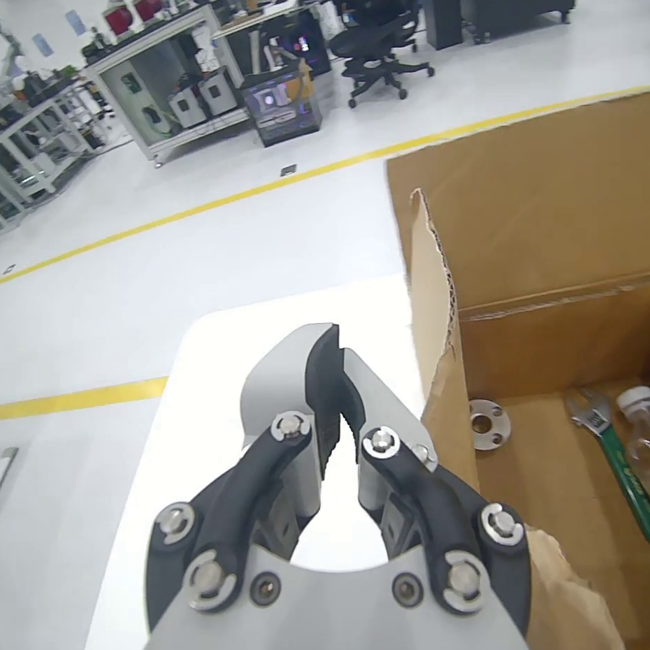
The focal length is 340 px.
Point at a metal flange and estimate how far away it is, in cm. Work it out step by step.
Position in the image: (491, 423)
Opposite edges: (488, 400), (493, 449)
Span in pixels = sqrt((493 - 488)^2 + (449 - 400)^2) = 49 px
Real span: about 5.2 cm
Distance from the camera = focal length * real span / span in pixels = 340 * 5.2 / 49 = 36.1 cm
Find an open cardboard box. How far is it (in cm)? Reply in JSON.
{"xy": [567, 213], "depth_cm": 22.1}
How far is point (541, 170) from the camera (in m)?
0.21
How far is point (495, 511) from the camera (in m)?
0.07
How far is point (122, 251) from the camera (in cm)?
223.0
